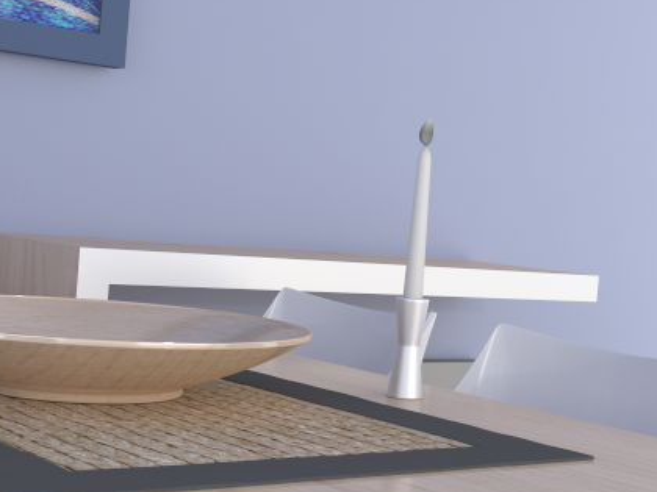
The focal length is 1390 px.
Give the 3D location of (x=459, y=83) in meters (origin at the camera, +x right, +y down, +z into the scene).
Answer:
(0.33, -0.41, 3.51)

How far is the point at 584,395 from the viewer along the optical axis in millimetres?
1995

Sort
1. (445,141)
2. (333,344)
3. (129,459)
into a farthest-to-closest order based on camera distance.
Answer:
(445,141)
(333,344)
(129,459)

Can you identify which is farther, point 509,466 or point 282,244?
point 282,244

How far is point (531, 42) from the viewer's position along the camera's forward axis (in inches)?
144

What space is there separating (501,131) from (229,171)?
2.70ft

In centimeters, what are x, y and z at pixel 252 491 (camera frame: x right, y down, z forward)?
(-6, 19, 109)

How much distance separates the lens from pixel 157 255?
8.32 feet

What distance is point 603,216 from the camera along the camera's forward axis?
12.6ft

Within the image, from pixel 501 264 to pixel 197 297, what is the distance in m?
0.79

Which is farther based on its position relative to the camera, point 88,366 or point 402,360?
point 402,360

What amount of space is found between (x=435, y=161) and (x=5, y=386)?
6.98 ft

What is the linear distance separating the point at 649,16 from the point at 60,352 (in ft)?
9.59

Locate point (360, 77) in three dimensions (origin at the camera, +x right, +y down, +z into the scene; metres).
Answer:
(0.08, -0.40, 3.33)

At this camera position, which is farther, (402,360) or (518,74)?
(518,74)

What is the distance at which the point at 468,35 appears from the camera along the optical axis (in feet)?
11.5

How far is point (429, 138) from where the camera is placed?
1.70 meters

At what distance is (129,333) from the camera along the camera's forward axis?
1.75 metres

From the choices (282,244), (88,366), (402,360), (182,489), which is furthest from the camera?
(282,244)

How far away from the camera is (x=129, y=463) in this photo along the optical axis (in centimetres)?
117

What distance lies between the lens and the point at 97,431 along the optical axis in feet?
4.28

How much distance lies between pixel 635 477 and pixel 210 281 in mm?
1432

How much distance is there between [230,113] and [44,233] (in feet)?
1.65
